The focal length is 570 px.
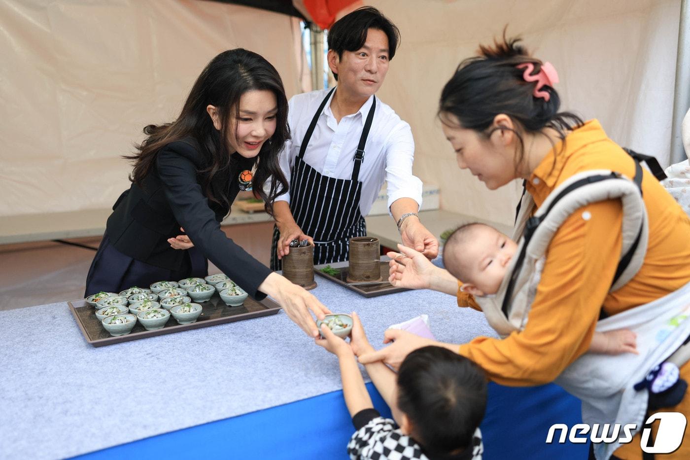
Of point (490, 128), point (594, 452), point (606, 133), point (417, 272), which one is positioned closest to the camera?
point (490, 128)

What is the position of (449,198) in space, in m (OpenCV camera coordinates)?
(0.73, -0.22, 4.01)

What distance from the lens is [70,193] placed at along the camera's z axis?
3.67 metres

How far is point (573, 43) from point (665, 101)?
0.62 meters

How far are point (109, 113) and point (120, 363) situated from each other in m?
2.65

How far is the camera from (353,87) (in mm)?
2285

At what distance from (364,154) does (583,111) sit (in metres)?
1.16

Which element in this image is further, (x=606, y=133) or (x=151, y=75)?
(x=151, y=75)

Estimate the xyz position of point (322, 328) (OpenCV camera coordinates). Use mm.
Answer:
(-55, 240, 1403)

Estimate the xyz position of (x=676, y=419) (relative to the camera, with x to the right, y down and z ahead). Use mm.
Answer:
(664, 380, 1148)

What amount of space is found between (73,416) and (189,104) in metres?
0.98

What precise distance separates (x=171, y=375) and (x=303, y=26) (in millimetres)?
3364

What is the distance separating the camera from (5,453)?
1048 mm

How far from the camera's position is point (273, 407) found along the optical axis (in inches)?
47.5

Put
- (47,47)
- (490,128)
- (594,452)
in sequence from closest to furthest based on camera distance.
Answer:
1. (490,128)
2. (594,452)
3. (47,47)

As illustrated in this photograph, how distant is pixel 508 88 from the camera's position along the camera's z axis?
3.63 feet

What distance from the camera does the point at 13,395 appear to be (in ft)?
4.12

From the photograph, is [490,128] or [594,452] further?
[594,452]

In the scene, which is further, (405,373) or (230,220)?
(230,220)

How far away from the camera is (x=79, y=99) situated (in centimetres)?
353

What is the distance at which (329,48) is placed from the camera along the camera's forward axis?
92.7 inches

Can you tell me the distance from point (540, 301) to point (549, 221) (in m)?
0.15

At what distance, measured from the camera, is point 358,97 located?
92.7 inches
